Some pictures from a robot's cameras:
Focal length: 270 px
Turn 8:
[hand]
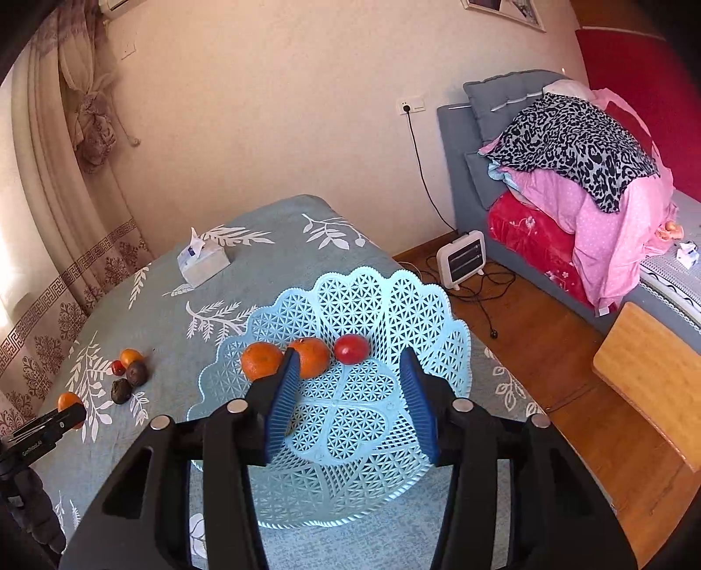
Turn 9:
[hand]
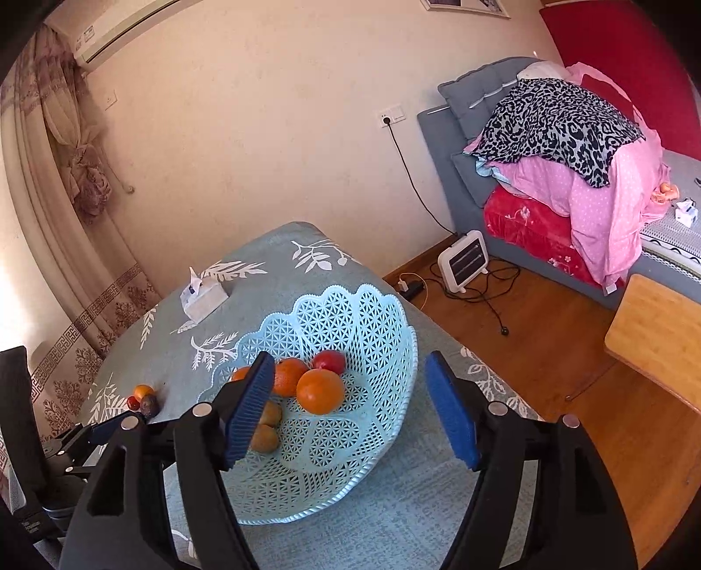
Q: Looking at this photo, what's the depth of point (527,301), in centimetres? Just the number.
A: 107.4
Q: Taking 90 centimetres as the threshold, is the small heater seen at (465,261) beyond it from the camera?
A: Yes.
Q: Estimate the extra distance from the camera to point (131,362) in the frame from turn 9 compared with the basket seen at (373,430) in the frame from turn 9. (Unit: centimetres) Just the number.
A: 31.0
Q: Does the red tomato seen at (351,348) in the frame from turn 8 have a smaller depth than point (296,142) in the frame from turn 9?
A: Yes.
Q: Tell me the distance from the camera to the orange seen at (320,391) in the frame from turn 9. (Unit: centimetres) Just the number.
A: 18.5
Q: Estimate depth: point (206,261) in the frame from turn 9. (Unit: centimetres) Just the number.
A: 126.4
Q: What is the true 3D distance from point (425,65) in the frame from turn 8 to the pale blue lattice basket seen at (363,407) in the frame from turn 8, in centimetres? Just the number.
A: 172.5
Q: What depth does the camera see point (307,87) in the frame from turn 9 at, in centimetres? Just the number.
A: 110.2
